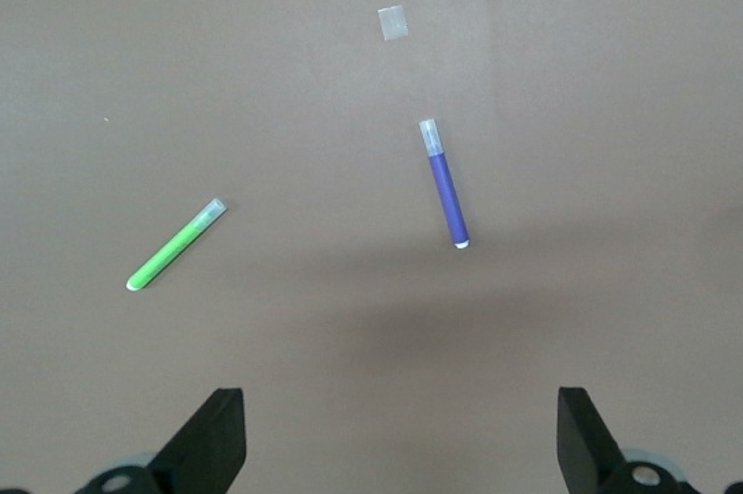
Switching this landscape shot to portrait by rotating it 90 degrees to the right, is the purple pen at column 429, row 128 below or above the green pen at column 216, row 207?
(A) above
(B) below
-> B
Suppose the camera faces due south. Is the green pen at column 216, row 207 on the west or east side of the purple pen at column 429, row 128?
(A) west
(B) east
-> B
